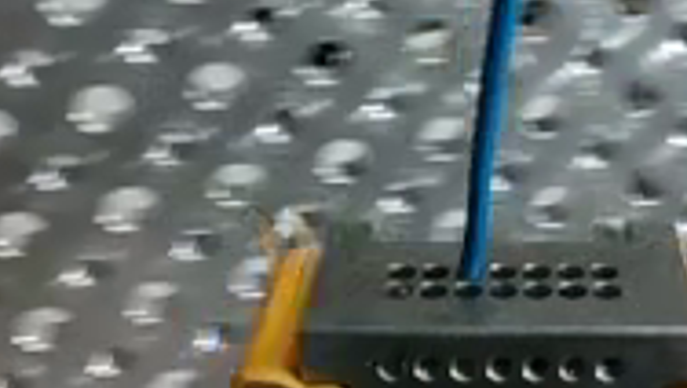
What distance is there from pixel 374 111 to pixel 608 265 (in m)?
0.100

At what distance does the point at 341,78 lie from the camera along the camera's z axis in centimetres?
20.6

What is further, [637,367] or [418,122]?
[418,122]

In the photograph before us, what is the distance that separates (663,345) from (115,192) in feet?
0.424

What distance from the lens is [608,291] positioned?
11.1 cm

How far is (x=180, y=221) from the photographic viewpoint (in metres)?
0.214

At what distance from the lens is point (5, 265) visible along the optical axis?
214 millimetres

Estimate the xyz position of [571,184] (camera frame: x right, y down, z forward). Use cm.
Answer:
(4.6, -0.2, 21.9)

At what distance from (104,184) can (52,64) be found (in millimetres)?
24

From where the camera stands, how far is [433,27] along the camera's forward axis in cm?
20.3

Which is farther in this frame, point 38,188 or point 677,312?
point 38,188

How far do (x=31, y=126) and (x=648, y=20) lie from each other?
0.116 meters

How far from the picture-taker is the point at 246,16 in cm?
19.9

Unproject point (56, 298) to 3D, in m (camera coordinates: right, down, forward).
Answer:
(-0.053, 0.019, 0.218)

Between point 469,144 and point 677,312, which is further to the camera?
point 469,144

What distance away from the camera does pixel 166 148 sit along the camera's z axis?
208mm

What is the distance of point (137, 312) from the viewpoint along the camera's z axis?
221 millimetres
